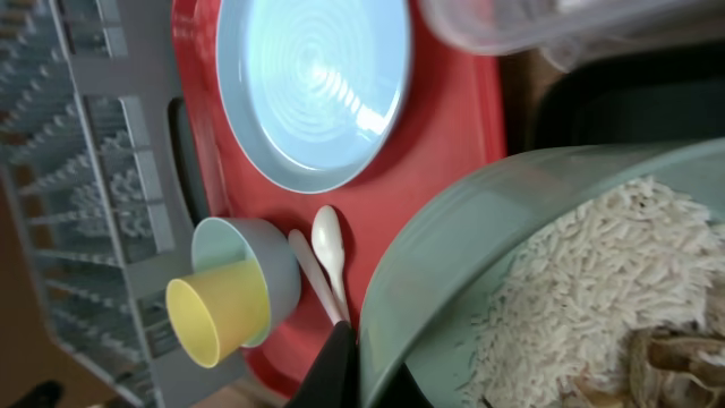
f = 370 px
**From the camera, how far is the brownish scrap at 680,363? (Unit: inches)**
3.9 inches

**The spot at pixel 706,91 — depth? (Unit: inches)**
5.7 inches

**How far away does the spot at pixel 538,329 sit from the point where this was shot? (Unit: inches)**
4.3 inches

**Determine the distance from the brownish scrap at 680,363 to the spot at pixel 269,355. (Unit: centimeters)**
36.6 centimeters

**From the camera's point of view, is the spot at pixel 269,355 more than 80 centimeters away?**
nope

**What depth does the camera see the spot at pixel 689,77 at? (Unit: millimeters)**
144 millimeters

